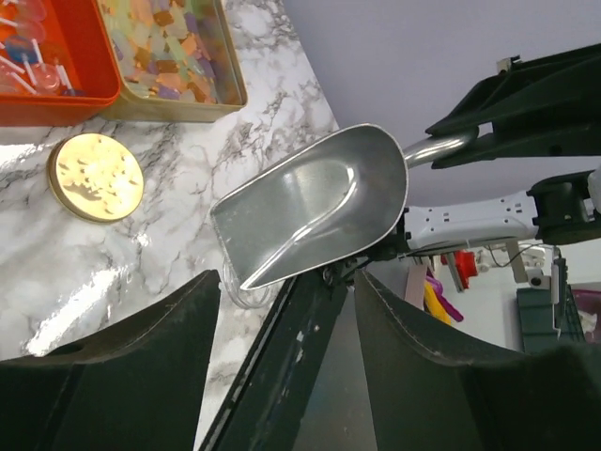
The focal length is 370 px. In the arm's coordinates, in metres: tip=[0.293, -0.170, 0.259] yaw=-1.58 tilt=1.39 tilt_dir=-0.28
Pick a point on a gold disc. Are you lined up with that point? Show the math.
Gold disc: pixel (95, 176)
Where the gripper would land if lowered vertically: (33, 321)
Offset right in the picture ~ 0.016 m
Offset up in the picture ~ 0.129 m
Picture right, in the arm's axes = (cos(yaw), sin(yaw)) = (cos(-1.58), sin(-1.58)) = (-0.009, -1.000)
Picture up, in the arm's axes = (-sin(yaw), cos(yaw)) = (1.000, -0.009)
Move = offset right * picture right + offset up * picture up = 0.016 * (-0.009, -1.000) + 0.129 * (1.000, -0.009) = (0.129, -0.017) m
Target = tip + move = (0.293, -0.170) + (0.129, -0.017) = (0.422, -0.187) m
Length of the move = sqrt(0.129**2 + (-0.017)**2) = 0.130 m
Lined up (within 0.02 m)? 0.130 >= 0.02, so no
